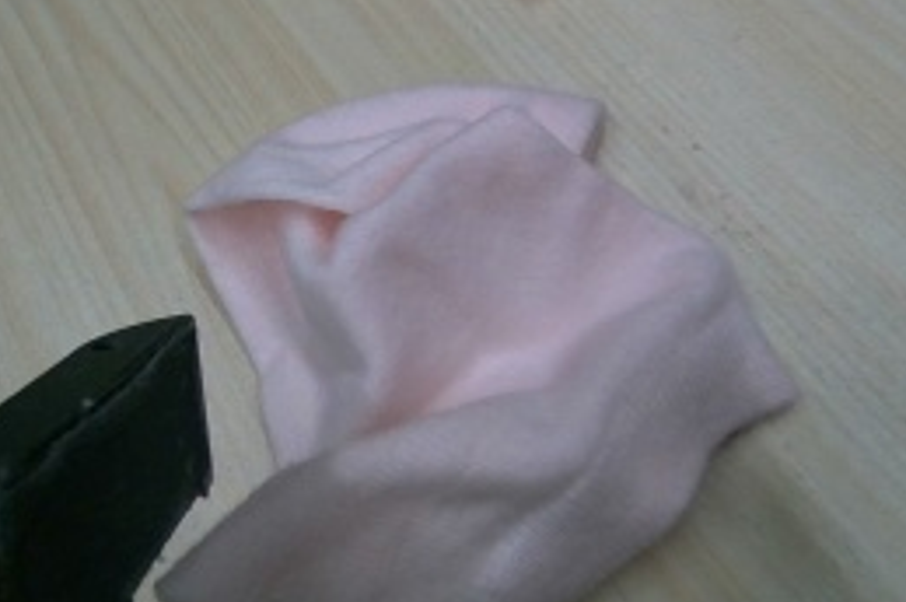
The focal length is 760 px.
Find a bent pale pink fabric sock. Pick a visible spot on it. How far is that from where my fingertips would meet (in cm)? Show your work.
Where the fingertips would meet: pixel (559, 337), depth ≈ 11.2 cm
Bent pale pink fabric sock: pixel (508, 344), depth ≈ 12.7 cm
Ahead = object depth - fingertip depth = 12.7 - 11.2 = 1.5 cm
Right of the fingertips ≈ -0.7 cm
Down from the fingertips ≈ 0.2 cm
Distance = √(ahead² + right² + down²) = √(1.5² + (-0.7)² + 0.2²) = 1.7 cm
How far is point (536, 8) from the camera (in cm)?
16.0
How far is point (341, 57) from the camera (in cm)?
16.1
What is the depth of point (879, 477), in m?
0.123
